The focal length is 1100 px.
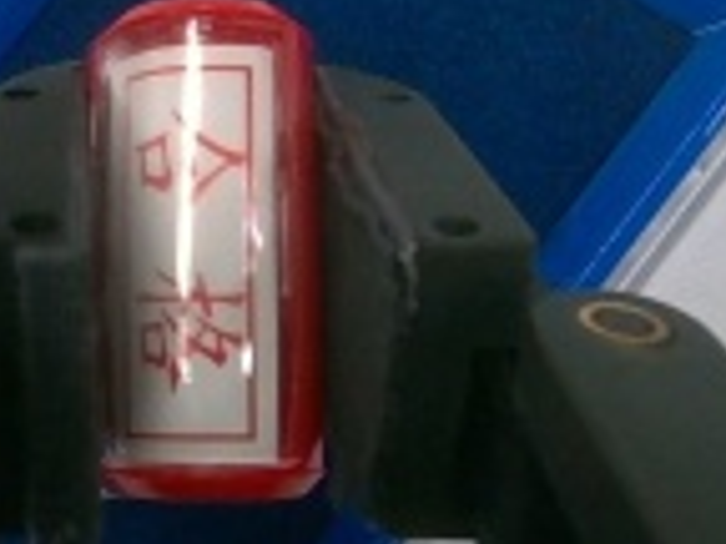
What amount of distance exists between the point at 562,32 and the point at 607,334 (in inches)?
2.48

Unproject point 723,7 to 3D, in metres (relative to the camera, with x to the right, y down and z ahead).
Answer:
(0.040, -0.030, 0.137)

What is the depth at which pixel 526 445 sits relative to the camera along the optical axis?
85 mm

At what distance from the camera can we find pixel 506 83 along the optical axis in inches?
5.38

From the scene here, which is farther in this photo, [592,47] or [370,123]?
[592,47]

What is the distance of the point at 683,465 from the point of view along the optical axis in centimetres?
7.1

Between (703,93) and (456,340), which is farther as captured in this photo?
(703,93)

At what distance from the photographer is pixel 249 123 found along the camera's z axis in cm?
10.5

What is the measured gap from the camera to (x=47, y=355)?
0.082 meters

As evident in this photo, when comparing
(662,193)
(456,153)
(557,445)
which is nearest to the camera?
(557,445)

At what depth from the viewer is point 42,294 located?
8.0 centimetres

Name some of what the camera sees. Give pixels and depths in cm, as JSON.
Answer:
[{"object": "red stamp", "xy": [204, 254], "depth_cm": 10.2}]

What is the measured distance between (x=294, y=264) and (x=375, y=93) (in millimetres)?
19

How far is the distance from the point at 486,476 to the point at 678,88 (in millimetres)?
64

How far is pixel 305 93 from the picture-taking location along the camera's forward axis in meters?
0.110

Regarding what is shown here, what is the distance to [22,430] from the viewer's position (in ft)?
0.275

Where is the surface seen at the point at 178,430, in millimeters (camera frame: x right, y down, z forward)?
(-17, 15, 102)

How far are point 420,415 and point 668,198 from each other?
2.25 inches
